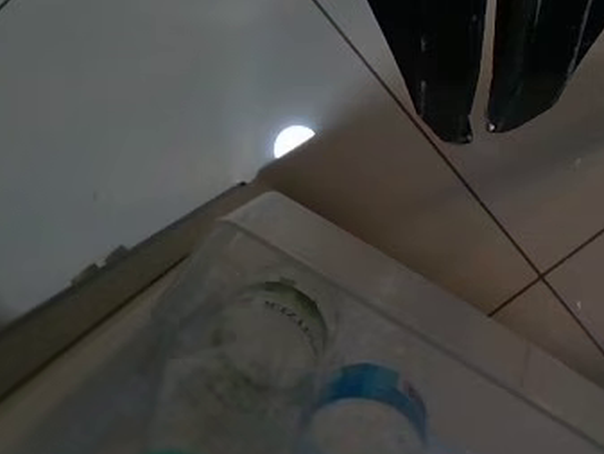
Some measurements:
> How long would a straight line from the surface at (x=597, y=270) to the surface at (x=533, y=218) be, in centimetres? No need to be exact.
around 8cm
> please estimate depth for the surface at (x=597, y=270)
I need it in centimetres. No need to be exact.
around 66cm
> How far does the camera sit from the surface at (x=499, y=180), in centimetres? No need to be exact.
around 65cm
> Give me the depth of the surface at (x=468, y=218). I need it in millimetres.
around 674mm
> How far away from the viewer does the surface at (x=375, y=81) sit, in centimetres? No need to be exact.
around 67cm
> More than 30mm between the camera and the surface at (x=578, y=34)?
yes
